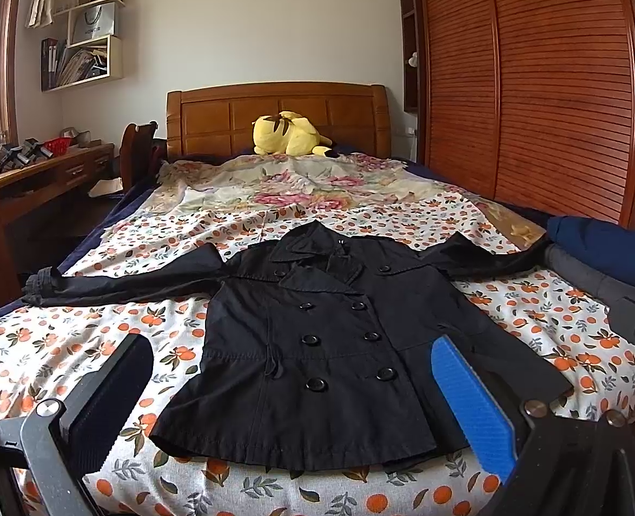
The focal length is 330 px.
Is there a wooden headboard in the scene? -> Yes, a wooden headboard is visible.
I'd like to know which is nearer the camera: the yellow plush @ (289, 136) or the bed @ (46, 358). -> The bed
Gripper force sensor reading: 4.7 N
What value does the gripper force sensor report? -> 4.7 N
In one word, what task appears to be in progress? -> Folding
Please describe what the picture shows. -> A black double-breasted coat lies spread out on a bed with patterned covers, with gripper jaws in the foreground and a yellow plush toy near the headboard.
